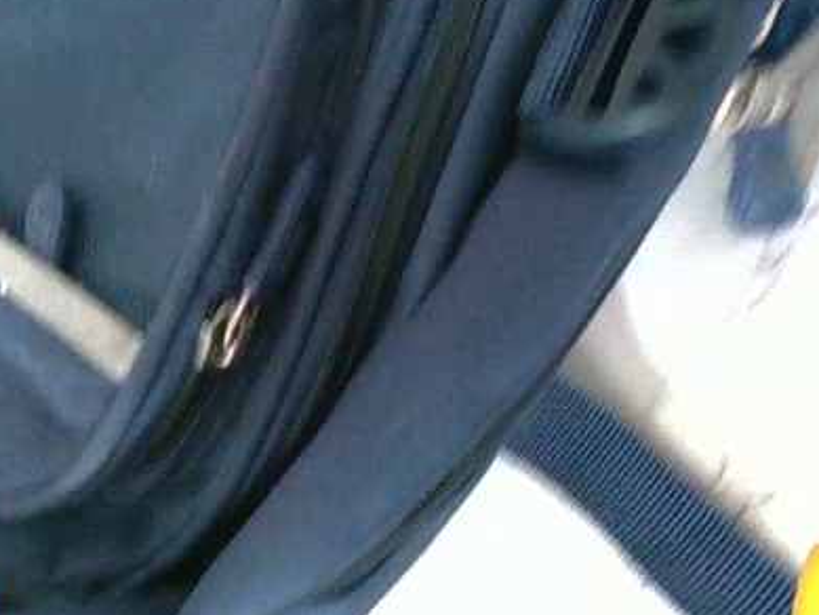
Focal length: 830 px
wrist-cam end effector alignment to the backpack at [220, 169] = 0.03 m to the left, then 0.02 m up.
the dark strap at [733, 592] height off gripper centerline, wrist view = 0.05 m down.
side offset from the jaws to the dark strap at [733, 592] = 0.07 m to the right.
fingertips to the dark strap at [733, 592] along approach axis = 0.05 m.
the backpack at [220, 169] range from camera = 0.15 m.
